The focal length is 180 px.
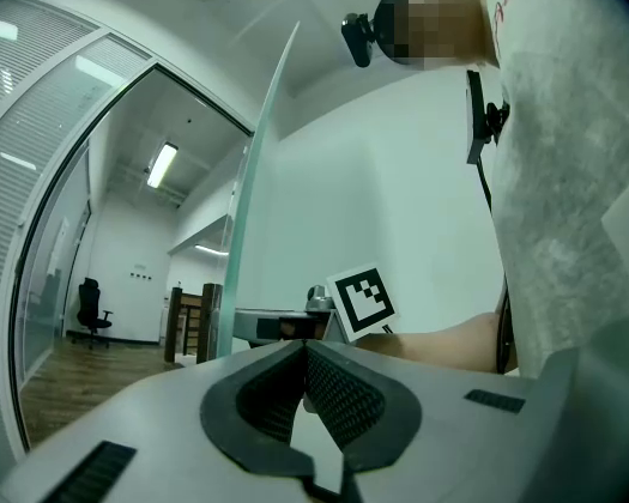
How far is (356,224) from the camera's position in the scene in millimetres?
881

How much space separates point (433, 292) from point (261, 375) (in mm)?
742

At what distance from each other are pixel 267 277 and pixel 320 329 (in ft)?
3.042

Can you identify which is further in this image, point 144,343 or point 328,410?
point 144,343

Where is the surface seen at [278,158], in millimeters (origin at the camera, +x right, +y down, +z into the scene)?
(-289, -769, 1379)

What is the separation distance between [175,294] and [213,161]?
2.317m

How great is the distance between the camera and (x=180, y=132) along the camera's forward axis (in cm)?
210.5

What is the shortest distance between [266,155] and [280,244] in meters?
0.735

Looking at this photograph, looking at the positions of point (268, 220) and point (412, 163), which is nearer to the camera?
point (412, 163)

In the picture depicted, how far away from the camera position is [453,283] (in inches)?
23.17

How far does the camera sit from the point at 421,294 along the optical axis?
649mm

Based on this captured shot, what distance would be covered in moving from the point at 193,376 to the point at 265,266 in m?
1.051

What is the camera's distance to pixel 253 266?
3.277 feet

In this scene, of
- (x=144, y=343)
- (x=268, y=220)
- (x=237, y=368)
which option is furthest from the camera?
(x=144, y=343)

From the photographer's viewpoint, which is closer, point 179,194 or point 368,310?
point 368,310

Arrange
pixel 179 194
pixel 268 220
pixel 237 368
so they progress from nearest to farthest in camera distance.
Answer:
pixel 237 368, pixel 268 220, pixel 179 194

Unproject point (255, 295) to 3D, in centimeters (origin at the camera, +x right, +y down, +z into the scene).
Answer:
(-33.2, 25.0, 97.7)

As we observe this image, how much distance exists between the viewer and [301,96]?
1.860 metres

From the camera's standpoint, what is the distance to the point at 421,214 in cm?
73.0

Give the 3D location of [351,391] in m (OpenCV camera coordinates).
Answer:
(0.017, 0.061, 0.067)

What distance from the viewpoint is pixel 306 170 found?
1176 mm

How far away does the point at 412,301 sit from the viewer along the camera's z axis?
657 millimetres

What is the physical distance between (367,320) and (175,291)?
2665 millimetres
